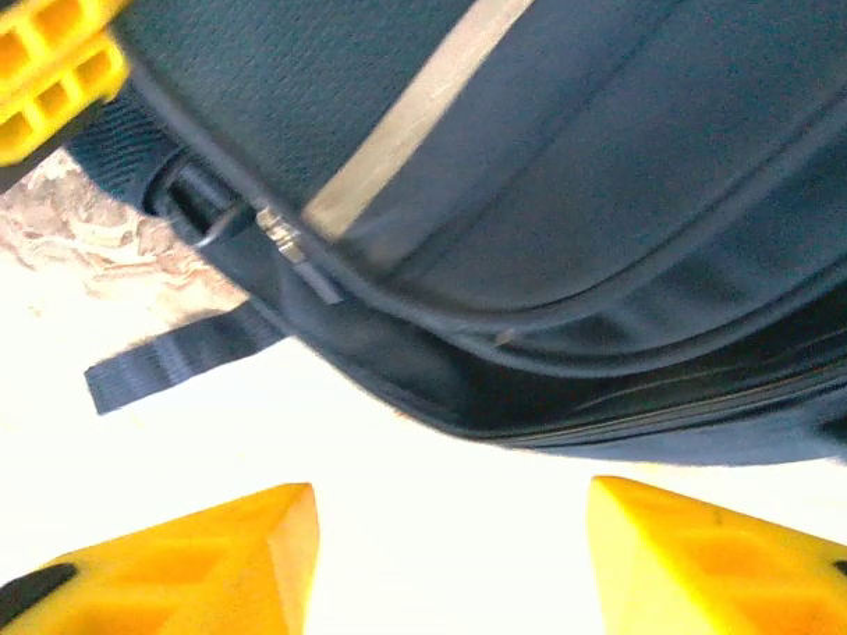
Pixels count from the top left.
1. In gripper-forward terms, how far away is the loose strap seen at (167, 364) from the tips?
15 cm
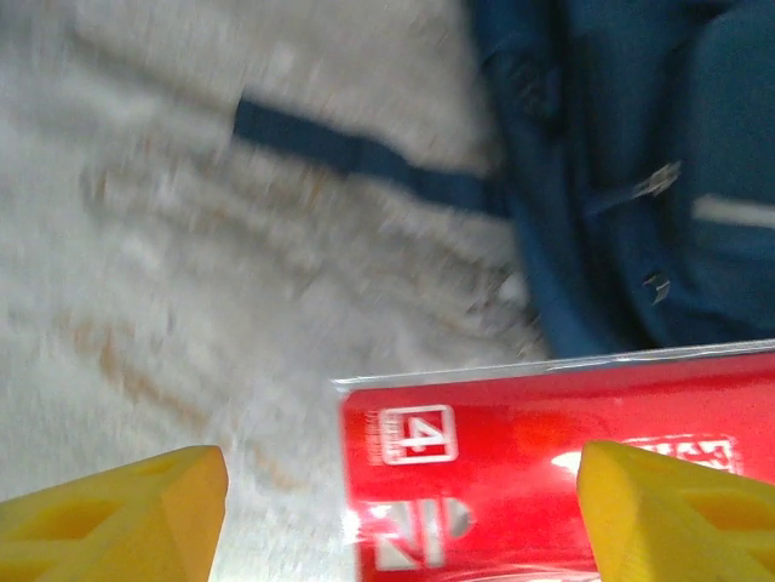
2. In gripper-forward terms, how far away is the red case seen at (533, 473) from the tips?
4 cm
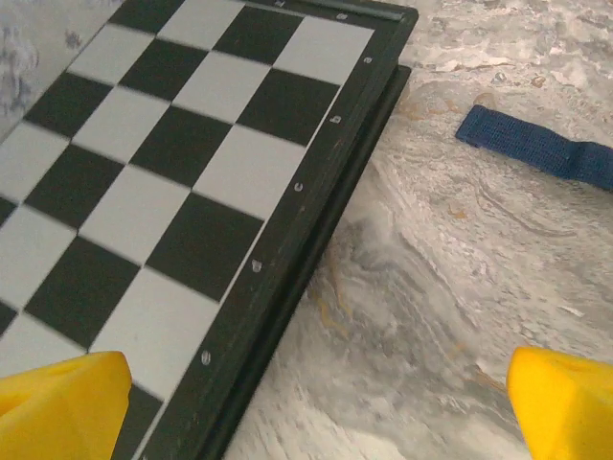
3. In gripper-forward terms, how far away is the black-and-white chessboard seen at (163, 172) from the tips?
10 cm
